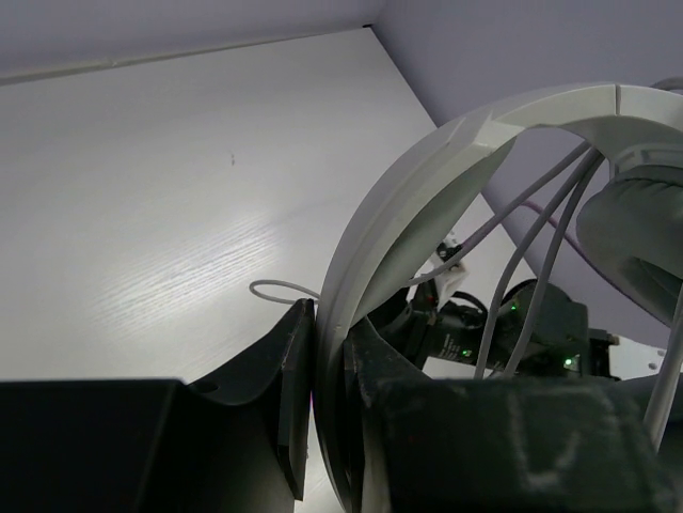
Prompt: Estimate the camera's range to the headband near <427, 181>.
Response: 10.5 cm

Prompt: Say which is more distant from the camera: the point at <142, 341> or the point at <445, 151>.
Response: the point at <142, 341>

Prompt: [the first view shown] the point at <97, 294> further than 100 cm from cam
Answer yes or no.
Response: no

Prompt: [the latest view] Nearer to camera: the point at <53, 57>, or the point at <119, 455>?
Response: the point at <119, 455>

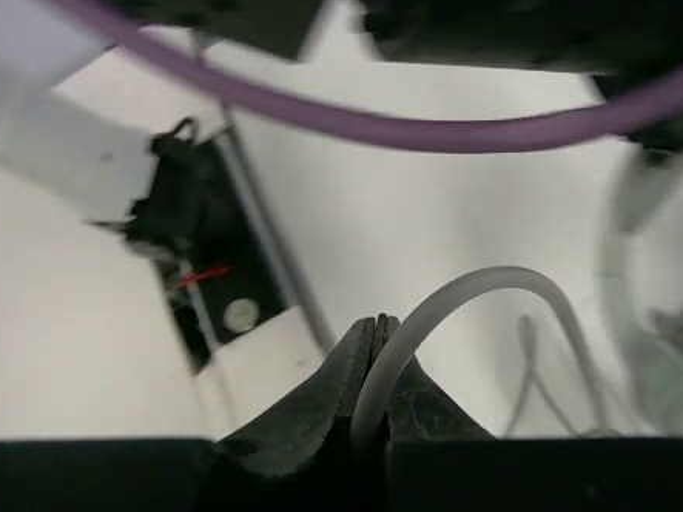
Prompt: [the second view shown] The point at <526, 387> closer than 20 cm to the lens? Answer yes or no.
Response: no

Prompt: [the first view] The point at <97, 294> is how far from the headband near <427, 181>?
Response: 49.3 cm

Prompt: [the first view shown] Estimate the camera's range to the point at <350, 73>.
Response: 81.3 cm

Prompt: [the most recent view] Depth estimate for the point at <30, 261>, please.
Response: 67.5 cm

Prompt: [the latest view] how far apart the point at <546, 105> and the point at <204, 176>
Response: 28.5 cm

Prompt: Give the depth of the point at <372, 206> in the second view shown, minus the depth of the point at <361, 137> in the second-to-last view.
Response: -23.4 cm

